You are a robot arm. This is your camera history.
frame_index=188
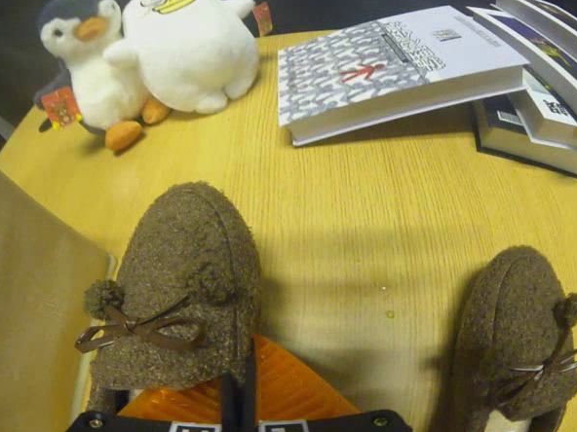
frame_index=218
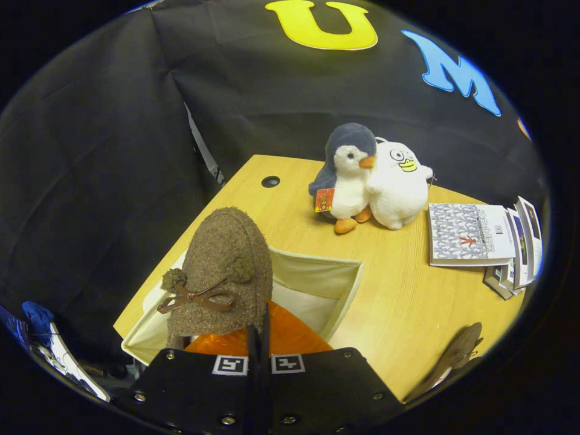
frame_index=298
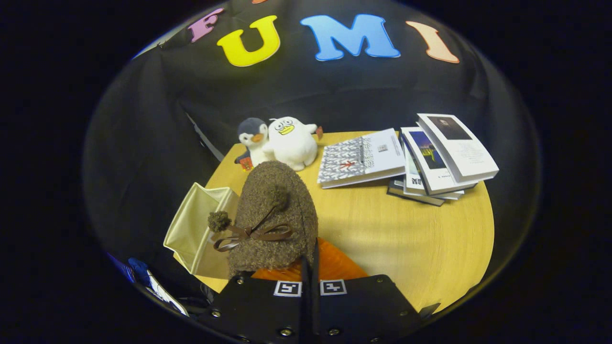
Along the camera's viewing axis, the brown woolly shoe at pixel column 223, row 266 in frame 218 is 0.121 meters out.
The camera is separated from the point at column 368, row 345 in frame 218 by 0.253 meters.
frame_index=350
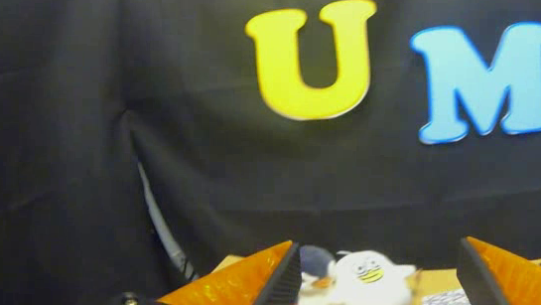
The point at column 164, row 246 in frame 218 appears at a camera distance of 0.815 meters.
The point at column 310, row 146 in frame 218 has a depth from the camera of 0.676 meters.
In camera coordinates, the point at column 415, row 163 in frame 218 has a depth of 0.334 meters.
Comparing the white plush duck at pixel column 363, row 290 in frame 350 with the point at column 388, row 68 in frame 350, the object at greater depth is the point at column 388, row 68 in frame 350.
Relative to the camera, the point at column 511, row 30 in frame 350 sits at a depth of 0.552 meters.
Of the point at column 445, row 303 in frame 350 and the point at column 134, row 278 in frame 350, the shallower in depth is the point at column 445, row 303 in frame 350.
